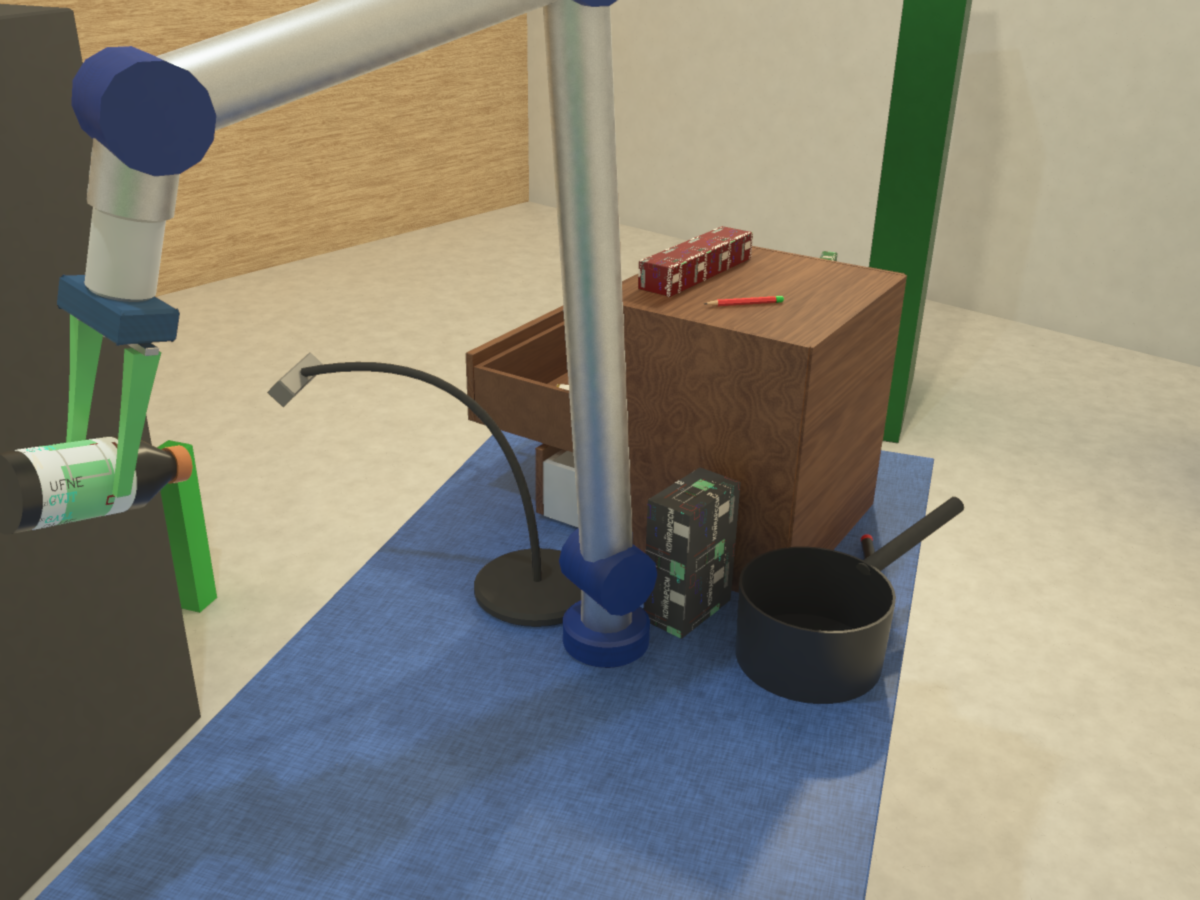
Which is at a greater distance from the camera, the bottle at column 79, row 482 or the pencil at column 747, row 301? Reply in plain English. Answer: The pencil is the farther one.
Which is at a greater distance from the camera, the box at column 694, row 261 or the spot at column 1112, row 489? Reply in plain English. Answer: The spot at column 1112, row 489 is the farther one.
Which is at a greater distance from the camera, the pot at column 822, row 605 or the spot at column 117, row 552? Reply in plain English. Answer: The spot at column 117, row 552 is the farther one.
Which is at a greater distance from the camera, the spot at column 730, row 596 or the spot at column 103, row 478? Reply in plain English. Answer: The spot at column 730, row 596 is the farther one.
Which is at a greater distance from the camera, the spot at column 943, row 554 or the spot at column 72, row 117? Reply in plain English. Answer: The spot at column 943, row 554 is the farther one.
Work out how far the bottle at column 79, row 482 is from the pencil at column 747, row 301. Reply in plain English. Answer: 0.78 m or so.
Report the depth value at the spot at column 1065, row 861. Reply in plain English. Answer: I'd say 1.99 m.
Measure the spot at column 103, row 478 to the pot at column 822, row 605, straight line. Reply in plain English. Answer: Estimated: 0.82 m.
